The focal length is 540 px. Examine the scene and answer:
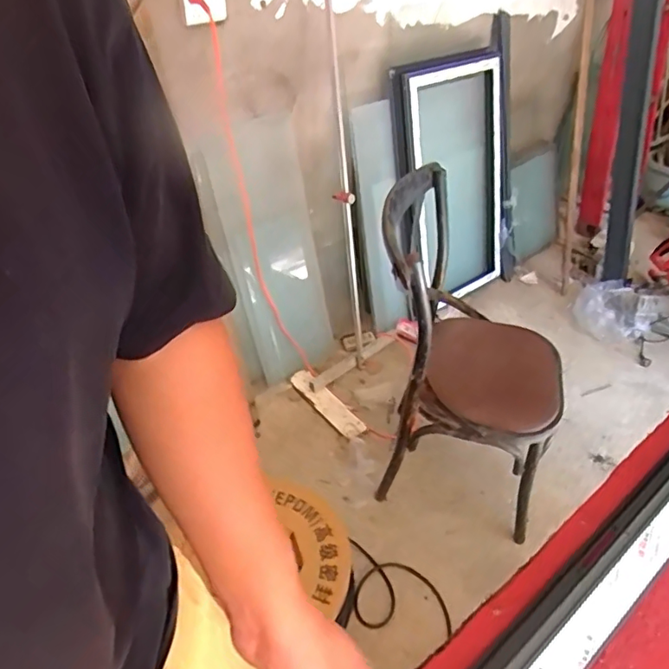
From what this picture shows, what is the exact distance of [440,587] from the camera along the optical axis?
1.434m

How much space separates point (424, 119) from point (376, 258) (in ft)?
1.804

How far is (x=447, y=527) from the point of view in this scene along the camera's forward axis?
5.023 feet

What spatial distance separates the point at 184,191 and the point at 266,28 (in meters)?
1.388

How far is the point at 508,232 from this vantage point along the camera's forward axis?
7.349ft

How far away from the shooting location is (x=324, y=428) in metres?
1.744

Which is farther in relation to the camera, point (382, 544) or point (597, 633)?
point (382, 544)

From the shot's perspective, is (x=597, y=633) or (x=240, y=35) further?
(x=240, y=35)

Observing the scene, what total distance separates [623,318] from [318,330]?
3.771ft

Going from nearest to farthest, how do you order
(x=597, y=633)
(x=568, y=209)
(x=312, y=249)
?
(x=597, y=633) → (x=312, y=249) → (x=568, y=209)

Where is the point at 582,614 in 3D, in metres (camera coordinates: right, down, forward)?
(0.236, 0.266, 0.513)

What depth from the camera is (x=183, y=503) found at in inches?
16.13

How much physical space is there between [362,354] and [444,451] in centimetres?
46.2

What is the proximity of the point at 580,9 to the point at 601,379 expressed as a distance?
1413 mm

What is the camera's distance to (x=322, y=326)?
2.064 metres

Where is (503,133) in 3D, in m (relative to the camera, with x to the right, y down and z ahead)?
(0.663, -0.787, 2.113)

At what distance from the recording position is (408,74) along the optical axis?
5.387 ft

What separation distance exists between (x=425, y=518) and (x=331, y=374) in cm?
63.7

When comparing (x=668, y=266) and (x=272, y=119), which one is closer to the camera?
(x=272, y=119)

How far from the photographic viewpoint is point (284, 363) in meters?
1.875

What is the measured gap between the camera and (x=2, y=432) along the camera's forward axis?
0.199 meters

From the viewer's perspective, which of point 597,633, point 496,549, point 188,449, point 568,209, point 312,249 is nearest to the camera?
point 188,449

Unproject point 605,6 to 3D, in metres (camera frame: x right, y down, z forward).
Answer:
(1.050, -1.270, 2.077)
